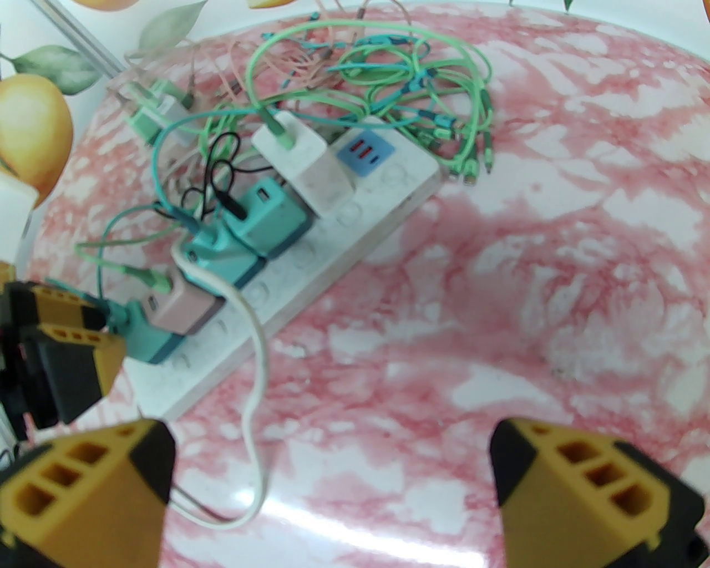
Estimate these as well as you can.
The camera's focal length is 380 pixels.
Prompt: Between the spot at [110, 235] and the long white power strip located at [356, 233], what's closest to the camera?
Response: long white power strip located at [356, 233]

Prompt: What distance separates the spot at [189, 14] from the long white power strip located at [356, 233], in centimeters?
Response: 52.8

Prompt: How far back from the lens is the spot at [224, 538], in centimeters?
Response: 22.8

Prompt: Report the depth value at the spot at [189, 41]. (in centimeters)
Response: 52.9

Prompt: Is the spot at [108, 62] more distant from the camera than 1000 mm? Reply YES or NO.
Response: NO.

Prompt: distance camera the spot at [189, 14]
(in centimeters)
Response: 46.6

